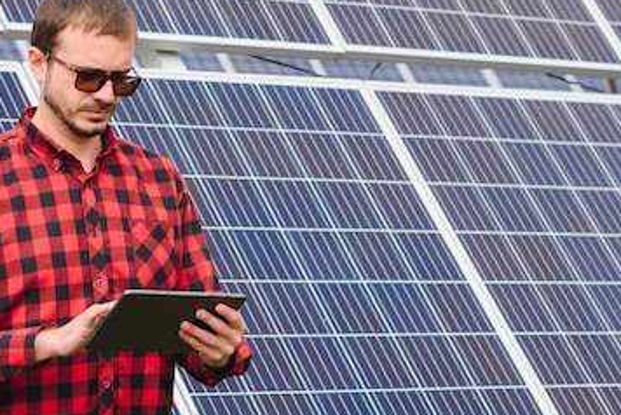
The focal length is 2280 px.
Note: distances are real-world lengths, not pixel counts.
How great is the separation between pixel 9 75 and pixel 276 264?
145 centimetres

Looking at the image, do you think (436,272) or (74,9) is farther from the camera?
(436,272)

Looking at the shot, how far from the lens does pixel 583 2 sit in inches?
515

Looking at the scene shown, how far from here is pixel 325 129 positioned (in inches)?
430

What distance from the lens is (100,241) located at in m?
6.86

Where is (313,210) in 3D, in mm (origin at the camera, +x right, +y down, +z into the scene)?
(12, 12, 10486)

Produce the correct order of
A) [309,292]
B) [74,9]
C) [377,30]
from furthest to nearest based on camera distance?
[377,30] → [309,292] → [74,9]

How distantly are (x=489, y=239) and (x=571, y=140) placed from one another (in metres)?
1.13

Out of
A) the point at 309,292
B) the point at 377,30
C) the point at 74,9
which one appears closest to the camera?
the point at 74,9

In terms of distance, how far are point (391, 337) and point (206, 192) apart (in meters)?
1.05

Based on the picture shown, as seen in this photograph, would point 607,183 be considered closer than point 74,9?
No

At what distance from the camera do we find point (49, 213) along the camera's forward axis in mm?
6806

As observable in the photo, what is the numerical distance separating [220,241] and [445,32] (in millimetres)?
2713

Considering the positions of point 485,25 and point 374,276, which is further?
point 485,25

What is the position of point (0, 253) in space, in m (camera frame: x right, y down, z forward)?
(-0.92, 0.14, 6.74)

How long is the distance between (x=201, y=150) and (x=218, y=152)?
0.09 meters

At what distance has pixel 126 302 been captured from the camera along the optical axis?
624cm

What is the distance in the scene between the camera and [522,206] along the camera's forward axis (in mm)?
11291

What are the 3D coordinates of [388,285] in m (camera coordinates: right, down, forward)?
(0.35, 0.35, 10.36)

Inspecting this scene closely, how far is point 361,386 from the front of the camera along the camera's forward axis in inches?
387

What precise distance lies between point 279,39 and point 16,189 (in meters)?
4.81

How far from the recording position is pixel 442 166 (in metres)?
11.2

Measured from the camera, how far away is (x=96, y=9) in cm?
671
